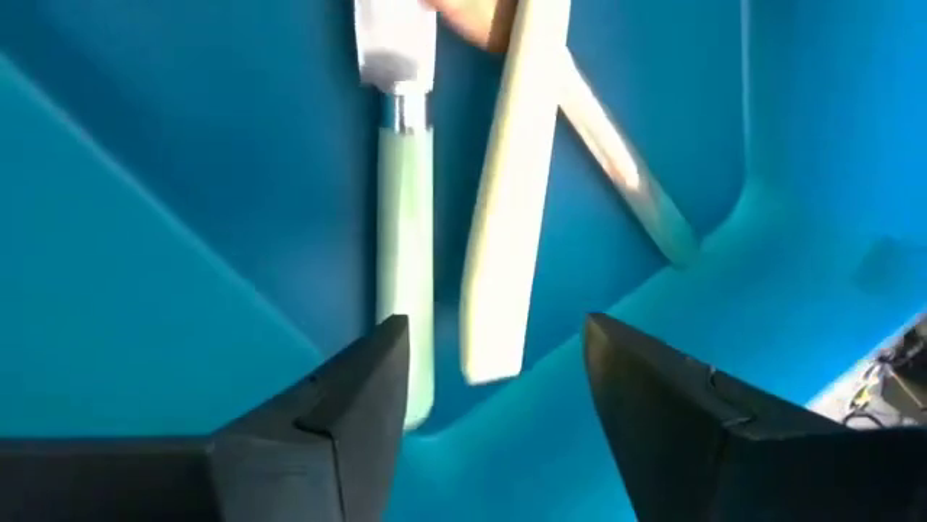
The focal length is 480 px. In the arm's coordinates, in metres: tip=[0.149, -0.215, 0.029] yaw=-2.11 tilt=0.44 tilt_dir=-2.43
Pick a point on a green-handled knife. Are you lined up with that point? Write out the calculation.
Green-handled knife: at (394, 218)
Going straight down, the gripper lands at: (467, 290)
Error right in the picture: about -0.015 m
Error up in the picture: about 0.020 m
Picture right, in the arm's axes = (cos(yaw), sin(yaw)) = (cos(-2.11), sin(-2.11)) = (-0.513, -0.858)
Picture up, in the arm's axes = (-sin(yaw), cos(yaw)) = (0.858, -0.513)
Move = error right * picture right + error up * picture up = -0.015 * (-0.513, -0.858) + 0.020 * (0.858, -0.513) = (0.025, 0.003) m
New position = tip + move = (0.149, -0.215) + (0.025, 0.003) = (0.174, -0.212) m
Length of the move = sqrt(0.025^2 + 0.003^2) = 0.025 m
Lined up (within 0.02 m)? 0.025 >= 0.02, so no
